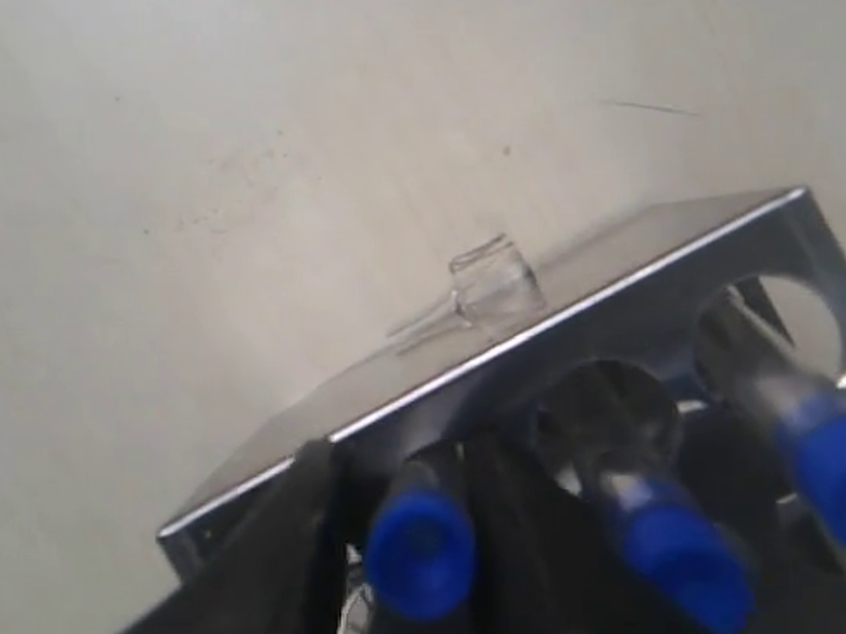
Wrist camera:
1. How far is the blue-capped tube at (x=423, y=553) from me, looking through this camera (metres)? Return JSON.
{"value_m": 0.097}
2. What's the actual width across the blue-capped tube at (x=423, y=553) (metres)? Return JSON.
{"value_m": 0.013}
